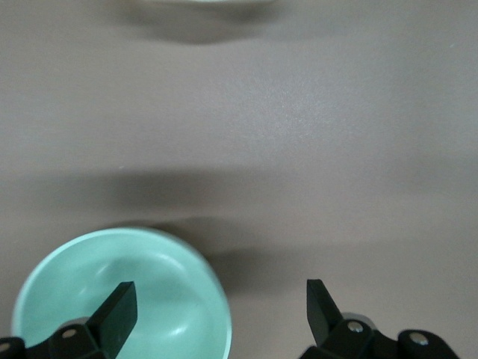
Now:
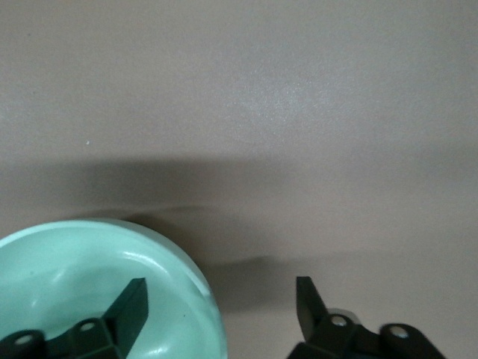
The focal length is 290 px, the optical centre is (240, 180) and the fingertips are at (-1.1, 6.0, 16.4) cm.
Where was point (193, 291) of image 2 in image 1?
[204, 285]
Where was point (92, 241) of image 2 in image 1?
[125, 244]
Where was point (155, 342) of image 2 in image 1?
[175, 324]
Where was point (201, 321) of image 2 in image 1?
[210, 309]
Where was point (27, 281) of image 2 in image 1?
[76, 276]
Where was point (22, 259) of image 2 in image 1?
[71, 260]
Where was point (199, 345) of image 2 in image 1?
[209, 328]
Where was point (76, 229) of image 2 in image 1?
[113, 235]
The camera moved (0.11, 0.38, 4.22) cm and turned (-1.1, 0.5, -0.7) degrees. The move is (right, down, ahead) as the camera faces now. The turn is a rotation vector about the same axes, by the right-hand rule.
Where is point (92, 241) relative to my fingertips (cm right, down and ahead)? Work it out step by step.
In image 1: (125, 244)
Lens distortion: small
Without the rotation = (125, 244) rotated by (1.1, -0.5, 0.7) degrees = (122, 237)
Shift in x = 122 - 92 = 30 px
Pixels from centre = 122 - 240 = -118 px
Depth = (focal length * move right - pixels from centre * move ahead) / shift = (290 * 0.11 - (-118) * 4.22) / 30 = (31.9 - (-497.96)) / 30 = 529.86 / 30 = 17.7 cm
Right of the camera: about -9.2 cm
Down from the camera: about 3.8 cm
From the fingertips = (right, down, depth) - fingertips = (-9.2, 3.8, 17.7) - (-1.1, 6.0, 16.4) = (-8.1, -2.2, 1.3) cm
Would the fingertips close on that exact spot? no
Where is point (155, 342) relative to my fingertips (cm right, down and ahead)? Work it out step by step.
In image 1: (175, 324)
Lens distortion: small
Without the rotation = (175, 324) rotated by (1.1, -0.5, 0.7) degrees = (171, 317)
Shift in y = 317 - 342 = -25 px
Pixels from centre = 317 - 180 = 137 px
Depth = (focal length * move down - pixels from centre * move ahead) / shift = (290 * 0.38 - 137 * 4.22) / (-25) = (110.2 - 578.14) / (-25) = -467.94 / (-25) = 18.7 cm
Right of the camera: about -5.6 cm
Down from the camera: about 10.6 cm
From the fingertips = (right, down, depth) - fingertips = (-5.6, 10.6, 18.7) - (-1.1, 6.0, 16.4) = (-4.5, 4.6, 2.3) cm
Would the fingertips close on that exact spot? no
